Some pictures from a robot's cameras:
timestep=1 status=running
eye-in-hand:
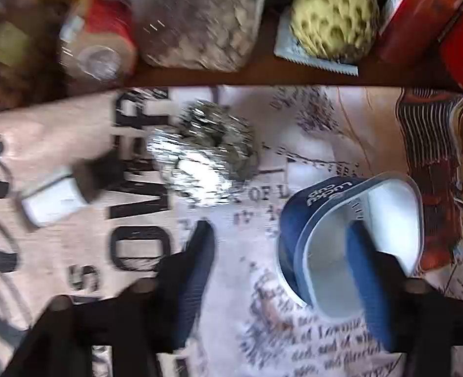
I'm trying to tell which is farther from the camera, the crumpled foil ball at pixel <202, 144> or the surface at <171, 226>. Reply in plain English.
Out of the crumpled foil ball at pixel <202, 144> and the surface at <171, 226>, the one further from the camera is the surface at <171, 226>.
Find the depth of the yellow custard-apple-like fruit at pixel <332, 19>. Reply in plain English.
The yellow custard-apple-like fruit at pixel <332, 19> lies at roughly 17.5 centimetres from the camera.
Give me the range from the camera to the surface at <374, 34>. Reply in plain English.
The z-distance from the camera to the surface at <374, 34> is 18.3 centimetres.
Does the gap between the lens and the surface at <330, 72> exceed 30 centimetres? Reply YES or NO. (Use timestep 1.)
NO
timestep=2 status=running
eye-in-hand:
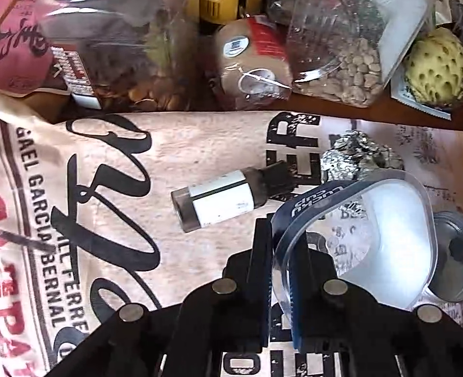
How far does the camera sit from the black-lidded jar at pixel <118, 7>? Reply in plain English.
The depth of the black-lidded jar at pixel <118, 7> is 11.8 centimetres.
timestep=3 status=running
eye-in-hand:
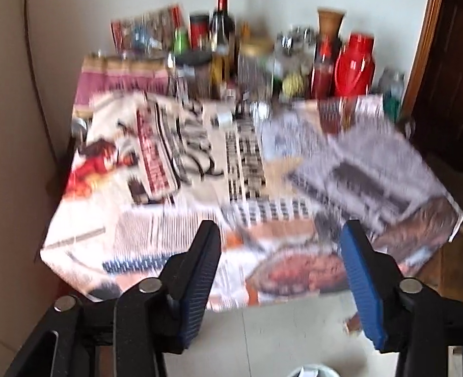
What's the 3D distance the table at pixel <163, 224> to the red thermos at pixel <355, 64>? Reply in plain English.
The 3D distance between the table at pixel <163, 224> and the red thermos at pixel <355, 64> comes to 59.0 centimetres.
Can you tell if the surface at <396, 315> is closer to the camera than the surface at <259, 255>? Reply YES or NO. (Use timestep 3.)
YES
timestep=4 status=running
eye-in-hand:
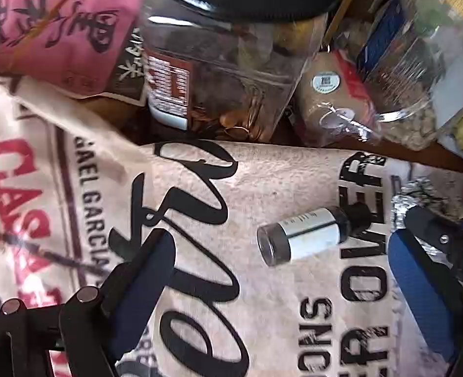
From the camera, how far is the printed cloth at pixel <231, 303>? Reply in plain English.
The range from the camera to the printed cloth at pixel <231, 303> is 18.1 centimetres.
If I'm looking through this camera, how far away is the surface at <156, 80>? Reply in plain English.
The surface at <156, 80> appears at a camera distance of 14.4 centimetres.
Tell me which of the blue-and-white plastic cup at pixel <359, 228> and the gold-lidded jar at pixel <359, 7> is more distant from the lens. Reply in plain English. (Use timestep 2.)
For the blue-and-white plastic cup at pixel <359, 228> versus the gold-lidded jar at pixel <359, 7>, the deeper object is the blue-and-white plastic cup.
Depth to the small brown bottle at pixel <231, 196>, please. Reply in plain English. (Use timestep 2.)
The photo places the small brown bottle at pixel <231, 196> at a depth of 18.0 centimetres.
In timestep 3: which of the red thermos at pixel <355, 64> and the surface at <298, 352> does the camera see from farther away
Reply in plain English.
Between the red thermos at pixel <355, 64> and the surface at <298, 352>, the greater distance from the camera belongs to the surface at <298, 352>.
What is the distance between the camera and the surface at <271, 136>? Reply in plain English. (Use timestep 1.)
From where the picture was taken, the surface at <271, 136> is about 19.5 centimetres away.
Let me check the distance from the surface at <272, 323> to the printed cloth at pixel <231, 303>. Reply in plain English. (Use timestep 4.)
Straight-line distance, the surface at <272, 323> to the printed cloth at pixel <231, 303>: 2.9 centimetres.
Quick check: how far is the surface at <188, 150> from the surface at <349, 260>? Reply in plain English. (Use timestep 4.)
A string stretched from the surface at <188, 150> to the surface at <349, 260> would measure 13.2 centimetres.
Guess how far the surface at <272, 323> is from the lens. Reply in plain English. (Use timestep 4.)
The surface at <272, 323> is at a depth of 17.8 centimetres.
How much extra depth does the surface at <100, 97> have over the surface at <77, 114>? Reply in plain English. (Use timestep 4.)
The front-to-back separation from the surface at <77, 114> back to the surface at <100, 97> is 2.9 centimetres.
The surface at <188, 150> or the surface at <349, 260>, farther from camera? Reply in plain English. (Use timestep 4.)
Between the surface at <188, 150> and the surface at <349, 260>, the one lying at greater depth is the surface at <349, 260>.
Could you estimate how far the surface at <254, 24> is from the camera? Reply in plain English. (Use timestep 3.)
The camera is separated from the surface at <254, 24> by 91.5 centimetres.
